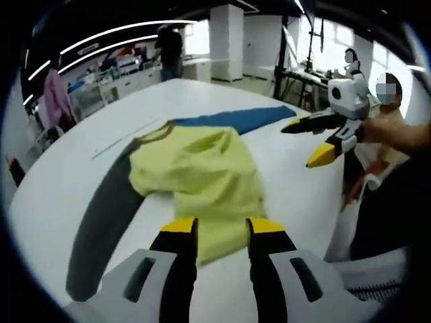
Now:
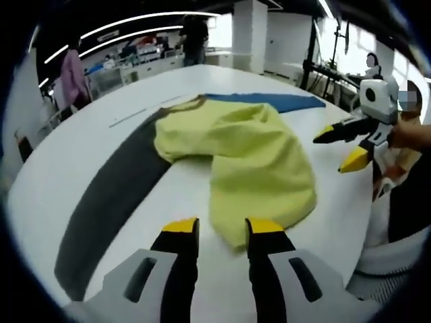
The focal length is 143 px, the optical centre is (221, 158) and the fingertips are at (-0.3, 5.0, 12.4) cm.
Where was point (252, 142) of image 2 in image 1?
[208, 176]
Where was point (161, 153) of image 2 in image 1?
[136, 188]
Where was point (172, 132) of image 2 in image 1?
[144, 166]
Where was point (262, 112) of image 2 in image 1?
[223, 138]
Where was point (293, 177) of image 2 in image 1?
[241, 208]
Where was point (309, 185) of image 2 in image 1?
[255, 213]
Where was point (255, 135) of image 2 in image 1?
[209, 170]
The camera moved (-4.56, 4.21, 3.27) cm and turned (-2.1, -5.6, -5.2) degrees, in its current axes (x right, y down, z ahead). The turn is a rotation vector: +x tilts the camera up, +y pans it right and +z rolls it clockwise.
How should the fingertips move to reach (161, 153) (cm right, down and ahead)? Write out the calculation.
Same point in image 1: (136, 188)
Lens distortion: too large to triangulate
Depth by eye ≈ 21.5 cm
Right of the camera ≈ -9.6 cm
Down from the camera ≈ -0.7 cm
From the fingertips = (right, down, depth) - fingertips = (-9.6, -0.7, 21.5) - (-0.3, 5.0, 12.4) = (-9.3, -5.7, 9.1) cm
Between the fingers? no
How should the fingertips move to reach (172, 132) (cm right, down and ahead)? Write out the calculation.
Same point in image 1: (144, 166)
Lens distortion: too large to triangulate
Depth by eye ≈ 22.0 cm
Right of the camera ≈ -7.9 cm
Down from the camera ≈ -4.2 cm
From the fingertips = (right, down, depth) - fingertips = (-7.9, -4.2, 22.0) - (-0.3, 5.0, 12.4) = (-7.6, -9.2, 9.6) cm
Between the fingers? no
